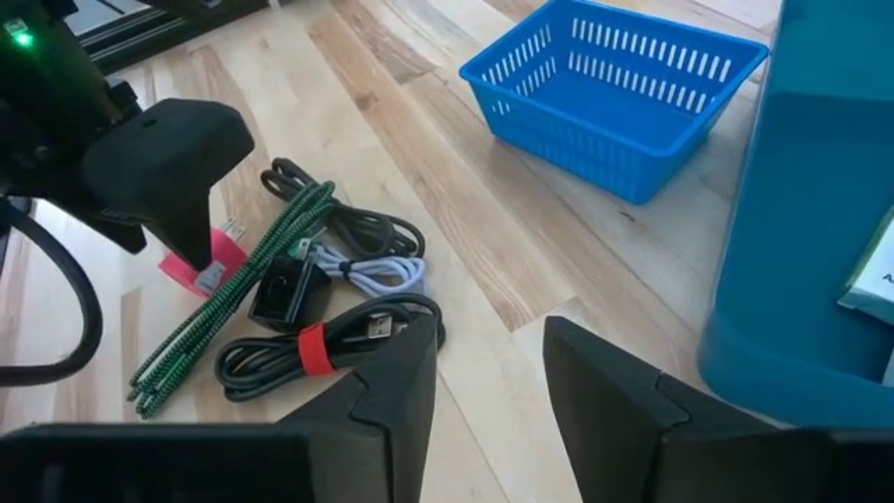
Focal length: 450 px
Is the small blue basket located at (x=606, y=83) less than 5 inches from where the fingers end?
No.
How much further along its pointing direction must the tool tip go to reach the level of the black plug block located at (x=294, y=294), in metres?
Approximately 0.137 metres.
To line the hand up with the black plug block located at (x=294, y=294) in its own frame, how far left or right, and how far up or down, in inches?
Left: 3.9 inches and down: 2.2 inches.
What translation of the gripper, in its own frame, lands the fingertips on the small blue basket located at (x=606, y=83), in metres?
Right: 0.112 metres, up: 0.058 metres and forward: 0.278 metres.
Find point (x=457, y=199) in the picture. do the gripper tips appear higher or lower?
Lower.
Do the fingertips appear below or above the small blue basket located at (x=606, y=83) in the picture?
Below.
